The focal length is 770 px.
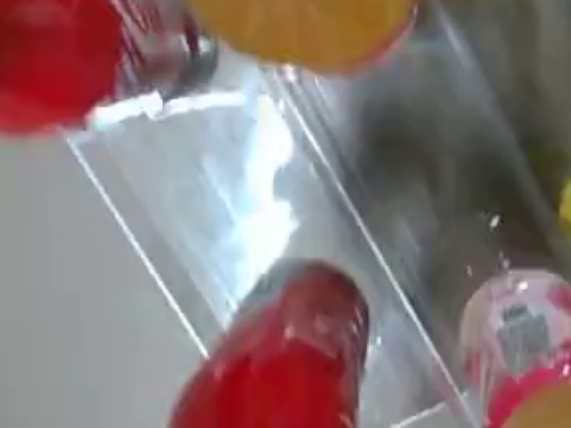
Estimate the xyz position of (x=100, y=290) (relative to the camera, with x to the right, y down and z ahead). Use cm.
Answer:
(-11.6, 4.9, 49.2)

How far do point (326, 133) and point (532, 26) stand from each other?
130mm

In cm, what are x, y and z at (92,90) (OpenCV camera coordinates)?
(-4.6, -3.0, 19.2)

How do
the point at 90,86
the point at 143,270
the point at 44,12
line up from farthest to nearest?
1. the point at 143,270
2. the point at 90,86
3. the point at 44,12

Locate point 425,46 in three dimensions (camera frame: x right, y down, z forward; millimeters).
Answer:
(79, -94, 436)

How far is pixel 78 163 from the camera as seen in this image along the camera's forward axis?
479 millimetres

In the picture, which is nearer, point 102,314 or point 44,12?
point 44,12

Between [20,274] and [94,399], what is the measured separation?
0.307 feet

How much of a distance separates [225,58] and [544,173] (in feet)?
0.737

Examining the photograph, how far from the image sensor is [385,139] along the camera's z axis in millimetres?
448

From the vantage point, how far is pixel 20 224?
1.610 ft

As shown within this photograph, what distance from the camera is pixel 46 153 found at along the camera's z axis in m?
0.480

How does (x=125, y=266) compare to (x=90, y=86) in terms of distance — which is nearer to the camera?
(x=90, y=86)

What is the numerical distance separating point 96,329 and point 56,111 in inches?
13.08

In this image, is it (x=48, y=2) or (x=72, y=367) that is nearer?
(x=48, y=2)

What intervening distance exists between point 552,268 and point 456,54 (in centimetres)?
13.8

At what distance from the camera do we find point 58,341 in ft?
1.648

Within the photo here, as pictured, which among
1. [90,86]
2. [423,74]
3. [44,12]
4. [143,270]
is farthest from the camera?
[143,270]

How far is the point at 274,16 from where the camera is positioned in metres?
0.189

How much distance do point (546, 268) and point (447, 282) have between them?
0.195 feet

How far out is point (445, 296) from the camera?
459 mm

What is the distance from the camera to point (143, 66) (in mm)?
215

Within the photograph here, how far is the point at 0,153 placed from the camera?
1.588ft
